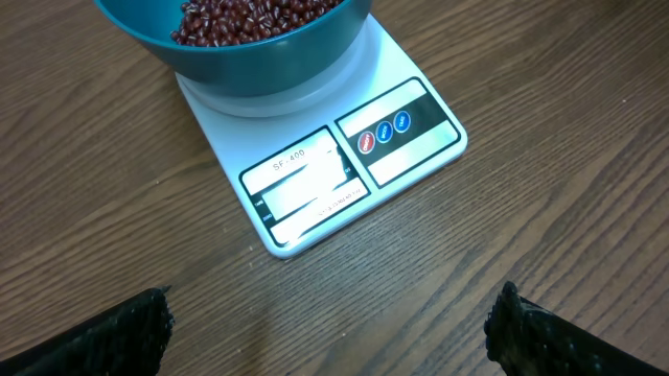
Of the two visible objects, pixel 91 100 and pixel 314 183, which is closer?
pixel 314 183

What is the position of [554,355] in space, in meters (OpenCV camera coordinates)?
(0.046, 0.035, 0.071)

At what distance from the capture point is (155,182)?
0.804 ft

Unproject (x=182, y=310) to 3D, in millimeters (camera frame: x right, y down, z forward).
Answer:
(-97, 77, 213)

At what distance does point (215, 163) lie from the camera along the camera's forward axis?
0.247m

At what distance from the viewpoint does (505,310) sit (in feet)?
0.299

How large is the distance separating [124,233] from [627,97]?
1.223ft

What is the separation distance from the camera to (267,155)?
0.225 m

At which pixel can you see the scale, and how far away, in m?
(313, 188), 0.218 m

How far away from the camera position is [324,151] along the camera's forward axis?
22.5cm

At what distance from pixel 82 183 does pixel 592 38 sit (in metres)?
0.408

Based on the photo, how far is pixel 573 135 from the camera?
23.8 centimetres

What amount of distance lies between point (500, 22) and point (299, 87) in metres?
0.187

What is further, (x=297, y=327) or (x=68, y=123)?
(x=68, y=123)

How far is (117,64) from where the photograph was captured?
28.6 centimetres

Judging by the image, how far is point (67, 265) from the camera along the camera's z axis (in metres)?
0.227

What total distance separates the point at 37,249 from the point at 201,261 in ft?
0.390

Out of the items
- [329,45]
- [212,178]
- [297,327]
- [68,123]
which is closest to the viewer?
[329,45]
